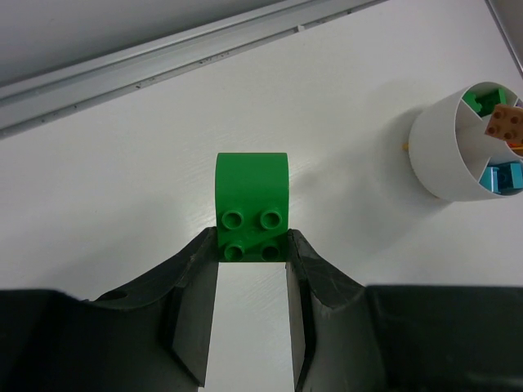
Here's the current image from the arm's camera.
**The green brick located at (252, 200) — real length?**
0.048 m

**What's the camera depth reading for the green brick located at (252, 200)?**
0.132 m

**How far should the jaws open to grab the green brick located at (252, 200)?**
0.030 m

